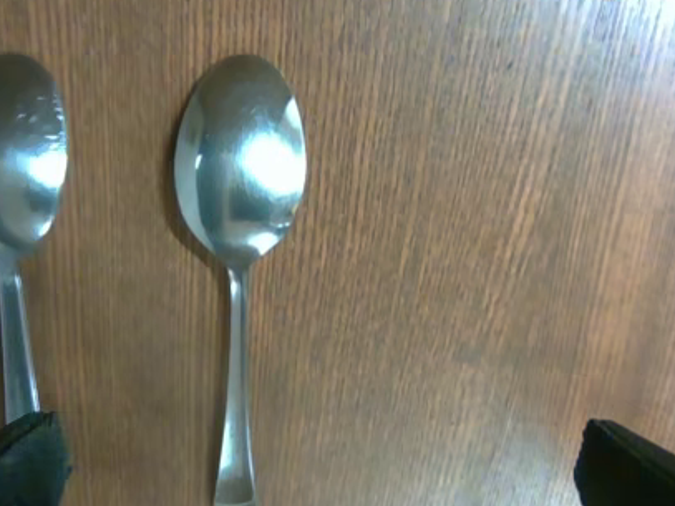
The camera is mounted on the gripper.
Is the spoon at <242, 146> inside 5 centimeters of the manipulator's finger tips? No.
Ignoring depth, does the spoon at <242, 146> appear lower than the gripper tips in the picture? No.
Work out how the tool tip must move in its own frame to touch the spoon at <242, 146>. 2.4 centimeters to the left / 2.9 centimeters up / 9.4 centimeters forward.
